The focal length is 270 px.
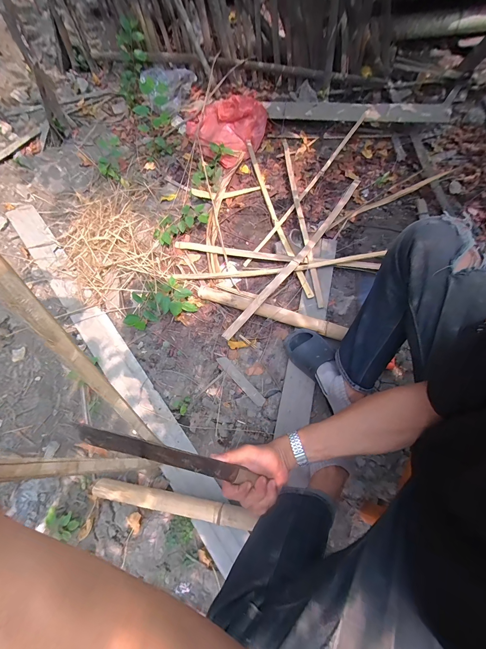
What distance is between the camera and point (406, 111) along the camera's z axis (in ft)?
3.766

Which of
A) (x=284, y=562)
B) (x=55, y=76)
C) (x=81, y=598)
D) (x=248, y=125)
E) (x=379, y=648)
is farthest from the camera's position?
(x=55, y=76)

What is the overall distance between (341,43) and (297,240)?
805 millimetres

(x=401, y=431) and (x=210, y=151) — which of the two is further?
(x=210, y=151)

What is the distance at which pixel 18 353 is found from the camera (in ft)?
3.048

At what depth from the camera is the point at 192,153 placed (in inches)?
49.10

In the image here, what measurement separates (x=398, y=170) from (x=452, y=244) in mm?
890

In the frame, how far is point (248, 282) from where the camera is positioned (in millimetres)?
1026

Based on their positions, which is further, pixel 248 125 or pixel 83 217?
pixel 248 125

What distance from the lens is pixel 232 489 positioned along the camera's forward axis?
16.00 inches

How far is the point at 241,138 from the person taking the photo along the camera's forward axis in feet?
4.104

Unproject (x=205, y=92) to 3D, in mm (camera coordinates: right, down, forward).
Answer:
(-187, -1157, 1356)

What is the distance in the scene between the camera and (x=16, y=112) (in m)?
1.267

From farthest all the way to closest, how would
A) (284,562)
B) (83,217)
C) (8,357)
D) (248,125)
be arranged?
(248,125) → (83,217) → (8,357) → (284,562)

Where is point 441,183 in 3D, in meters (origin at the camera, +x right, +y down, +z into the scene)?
(0.790, -0.559, 1.079)

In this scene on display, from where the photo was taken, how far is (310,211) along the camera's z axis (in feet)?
3.507

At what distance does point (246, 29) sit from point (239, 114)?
1.111 ft

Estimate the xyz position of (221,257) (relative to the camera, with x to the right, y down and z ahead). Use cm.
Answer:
(-8.4, -26.3, 105.7)

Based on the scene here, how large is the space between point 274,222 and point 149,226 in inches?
19.76

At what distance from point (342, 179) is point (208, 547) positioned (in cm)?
137.7

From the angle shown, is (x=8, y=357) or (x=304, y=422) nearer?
(x=304, y=422)

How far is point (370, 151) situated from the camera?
117.7cm

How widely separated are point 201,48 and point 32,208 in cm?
101.7
